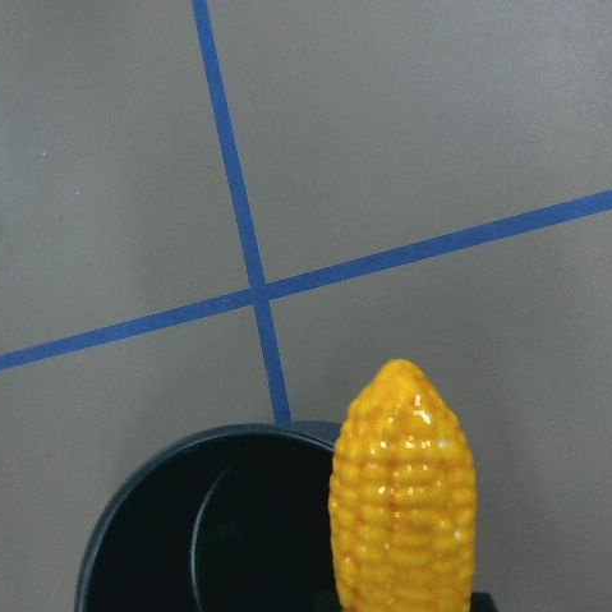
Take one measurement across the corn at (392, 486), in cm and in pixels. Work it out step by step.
Actual size ≈ 3.6 cm
Opposite edges: (330, 486), (475, 486)
Size in the image = 475 - 330 = 145 px
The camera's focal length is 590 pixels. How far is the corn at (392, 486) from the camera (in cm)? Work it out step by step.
Depth = focal length × actual size / size in the image = 590 × 3.6 / 145 = 14.6 cm
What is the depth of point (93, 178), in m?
0.387
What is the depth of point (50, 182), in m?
0.396
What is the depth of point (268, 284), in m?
0.348
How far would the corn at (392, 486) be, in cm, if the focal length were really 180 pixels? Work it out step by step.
Depth = focal length × actual size / size in the image = 180 × 3.6 / 145 = 4.5 cm
